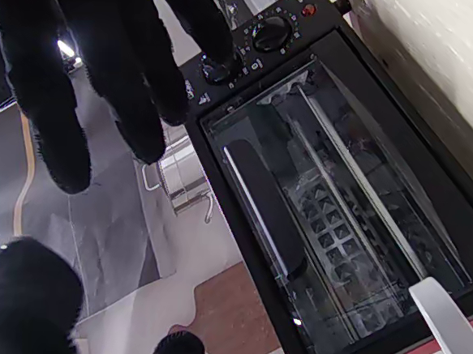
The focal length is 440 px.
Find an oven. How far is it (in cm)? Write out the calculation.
Position in the image: (358, 213)
Edge pixels: (239, 246), (428, 130)
Apparent size = √((428 − 239)² + (246 − 130)²) = 222 px
Actual size ≈ 16.8 cm
Depth = focal length × actual size ÷ apparent size = 440 × 16.8 ÷ 222 = 33.3 cm
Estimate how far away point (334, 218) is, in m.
0.34
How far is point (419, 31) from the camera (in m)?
0.34
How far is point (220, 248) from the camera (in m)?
0.71
